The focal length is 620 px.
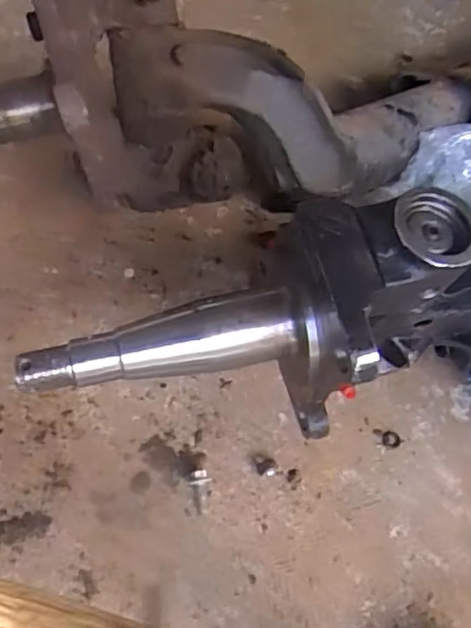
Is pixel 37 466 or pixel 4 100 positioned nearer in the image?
pixel 4 100

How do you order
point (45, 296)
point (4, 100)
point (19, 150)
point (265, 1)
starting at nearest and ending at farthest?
point (4, 100) → point (45, 296) → point (19, 150) → point (265, 1)

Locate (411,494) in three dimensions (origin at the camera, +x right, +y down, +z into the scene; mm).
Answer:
(128, 131, 453)

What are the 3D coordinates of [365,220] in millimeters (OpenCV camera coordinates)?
(60, -43, 284)

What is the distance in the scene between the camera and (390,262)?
0.271 m

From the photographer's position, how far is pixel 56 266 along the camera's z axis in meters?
0.531

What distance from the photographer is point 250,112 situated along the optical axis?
1.462 ft

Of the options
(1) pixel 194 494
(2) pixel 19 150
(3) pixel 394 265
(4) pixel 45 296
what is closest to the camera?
(3) pixel 394 265

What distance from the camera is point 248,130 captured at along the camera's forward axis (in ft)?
1.515

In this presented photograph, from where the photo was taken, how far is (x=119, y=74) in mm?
411

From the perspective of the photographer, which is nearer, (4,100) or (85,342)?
(85,342)

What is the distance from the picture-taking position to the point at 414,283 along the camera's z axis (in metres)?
0.274

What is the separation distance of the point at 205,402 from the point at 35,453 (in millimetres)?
130

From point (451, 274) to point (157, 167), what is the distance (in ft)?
0.752

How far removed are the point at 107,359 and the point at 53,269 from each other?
0.245m

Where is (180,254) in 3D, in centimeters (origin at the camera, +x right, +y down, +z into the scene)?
(-4.9, -5.2, 54.5)

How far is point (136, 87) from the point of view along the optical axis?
0.417 meters

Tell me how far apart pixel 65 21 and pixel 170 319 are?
0.202 metres

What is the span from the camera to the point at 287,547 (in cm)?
43.0

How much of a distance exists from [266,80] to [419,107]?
149 millimetres

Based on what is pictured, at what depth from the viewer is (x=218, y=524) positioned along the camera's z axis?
0.436 m

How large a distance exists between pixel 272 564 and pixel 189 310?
209 millimetres

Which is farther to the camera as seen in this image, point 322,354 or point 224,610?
point 224,610
